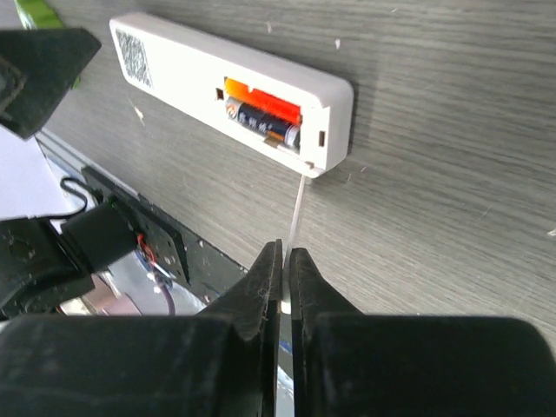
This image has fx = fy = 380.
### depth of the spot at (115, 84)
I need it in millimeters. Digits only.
292

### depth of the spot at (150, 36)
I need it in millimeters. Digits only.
181

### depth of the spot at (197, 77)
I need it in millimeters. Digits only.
172

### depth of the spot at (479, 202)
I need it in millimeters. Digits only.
125

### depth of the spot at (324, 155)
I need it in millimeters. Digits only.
142

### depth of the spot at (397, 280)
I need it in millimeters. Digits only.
174

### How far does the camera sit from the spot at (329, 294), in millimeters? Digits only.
92

